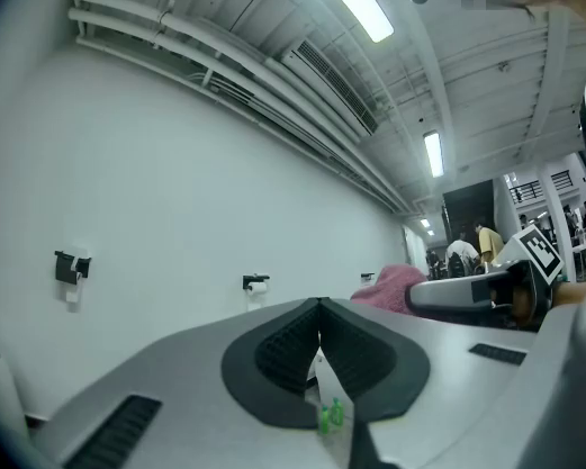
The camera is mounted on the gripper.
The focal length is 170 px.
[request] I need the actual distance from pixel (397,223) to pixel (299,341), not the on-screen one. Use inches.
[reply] About 191.7 in
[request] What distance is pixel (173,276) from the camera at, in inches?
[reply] About 36.5 in
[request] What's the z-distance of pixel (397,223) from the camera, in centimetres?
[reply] About 405.8 cm
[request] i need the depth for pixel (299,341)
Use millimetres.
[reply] About 90 mm
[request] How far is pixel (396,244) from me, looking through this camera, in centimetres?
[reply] About 363.1 cm
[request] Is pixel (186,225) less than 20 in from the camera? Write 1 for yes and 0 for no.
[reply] 0
